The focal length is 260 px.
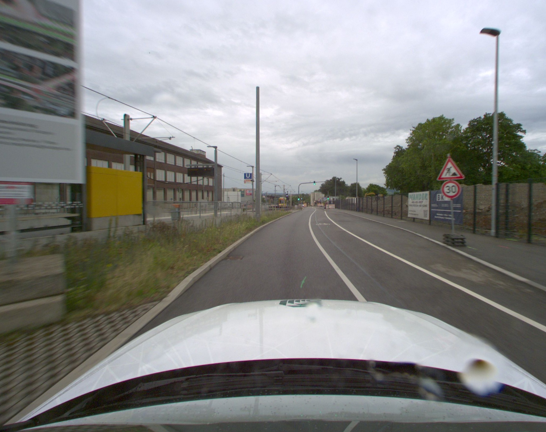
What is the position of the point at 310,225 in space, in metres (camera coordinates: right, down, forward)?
(2.61, 0.60, 17.18)

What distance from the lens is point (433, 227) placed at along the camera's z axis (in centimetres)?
1280

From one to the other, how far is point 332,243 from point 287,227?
21.9 feet

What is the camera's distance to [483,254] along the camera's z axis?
6175 millimetres

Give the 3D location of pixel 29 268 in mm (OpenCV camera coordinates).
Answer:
(-3348, 699, 3955)

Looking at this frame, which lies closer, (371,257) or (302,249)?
(371,257)

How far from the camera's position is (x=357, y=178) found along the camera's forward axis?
39.4 metres

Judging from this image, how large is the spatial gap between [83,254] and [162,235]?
3.24m

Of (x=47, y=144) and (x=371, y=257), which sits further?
(x=371, y=257)

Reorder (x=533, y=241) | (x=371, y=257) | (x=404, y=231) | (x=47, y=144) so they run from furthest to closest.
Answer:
(x=404, y=231) > (x=533, y=241) > (x=371, y=257) > (x=47, y=144)

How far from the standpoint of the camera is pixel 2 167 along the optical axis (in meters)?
3.70

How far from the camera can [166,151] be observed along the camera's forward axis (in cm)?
6604

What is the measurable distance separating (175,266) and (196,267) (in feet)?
1.85

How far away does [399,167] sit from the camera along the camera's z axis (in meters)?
73.1

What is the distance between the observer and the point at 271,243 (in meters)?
10.0

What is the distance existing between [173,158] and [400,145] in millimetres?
63790

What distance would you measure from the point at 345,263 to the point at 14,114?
20.8ft

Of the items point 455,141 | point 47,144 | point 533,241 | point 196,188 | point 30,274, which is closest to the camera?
point 30,274

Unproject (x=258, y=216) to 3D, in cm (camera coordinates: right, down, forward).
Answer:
(-102, -3, 1947)

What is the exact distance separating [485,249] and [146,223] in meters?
11.6

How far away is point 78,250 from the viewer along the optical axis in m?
5.85

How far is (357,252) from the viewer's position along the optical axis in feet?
24.7

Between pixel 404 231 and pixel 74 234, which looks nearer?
pixel 74 234
